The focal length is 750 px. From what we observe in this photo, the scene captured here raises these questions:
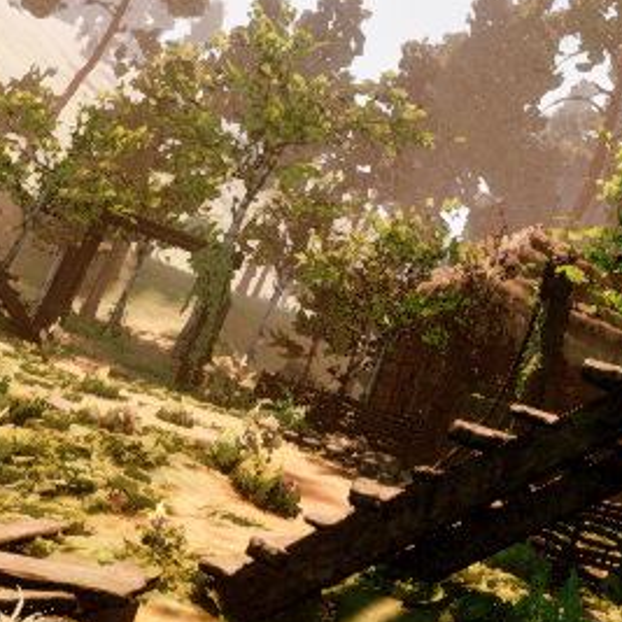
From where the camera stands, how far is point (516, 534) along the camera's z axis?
207 inches

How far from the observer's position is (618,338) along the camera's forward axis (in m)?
17.4

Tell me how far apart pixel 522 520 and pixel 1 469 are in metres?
3.94

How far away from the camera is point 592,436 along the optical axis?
3659mm

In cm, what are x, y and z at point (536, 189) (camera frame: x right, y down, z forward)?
(2049, -1090, 6410)

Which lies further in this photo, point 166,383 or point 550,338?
point 166,383

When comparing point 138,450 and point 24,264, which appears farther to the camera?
point 24,264

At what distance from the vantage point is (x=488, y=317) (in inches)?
651

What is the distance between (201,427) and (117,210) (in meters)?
9.18

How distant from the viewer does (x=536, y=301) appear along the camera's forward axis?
31.2ft

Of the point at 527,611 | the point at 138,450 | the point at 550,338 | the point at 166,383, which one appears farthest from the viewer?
the point at 166,383

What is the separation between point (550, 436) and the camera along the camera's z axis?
380cm

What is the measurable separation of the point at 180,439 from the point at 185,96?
2234 centimetres

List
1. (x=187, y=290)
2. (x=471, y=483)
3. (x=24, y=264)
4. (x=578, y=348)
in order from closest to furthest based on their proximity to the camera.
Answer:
1. (x=471, y=483)
2. (x=578, y=348)
3. (x=24, y=264)
4. (x=187, y=290)

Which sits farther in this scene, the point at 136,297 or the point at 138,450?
the point at 136,297

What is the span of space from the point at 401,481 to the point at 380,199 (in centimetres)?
4744

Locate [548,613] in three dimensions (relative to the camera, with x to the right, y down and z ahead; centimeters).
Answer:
(154, 187, 493)

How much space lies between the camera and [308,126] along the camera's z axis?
2433 cm

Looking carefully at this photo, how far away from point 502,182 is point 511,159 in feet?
7.80

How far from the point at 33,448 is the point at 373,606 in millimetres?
3300

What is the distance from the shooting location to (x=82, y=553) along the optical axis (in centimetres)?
520

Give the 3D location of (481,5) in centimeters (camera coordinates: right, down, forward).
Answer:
(1576, -2851, 6438)

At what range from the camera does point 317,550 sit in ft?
14.7
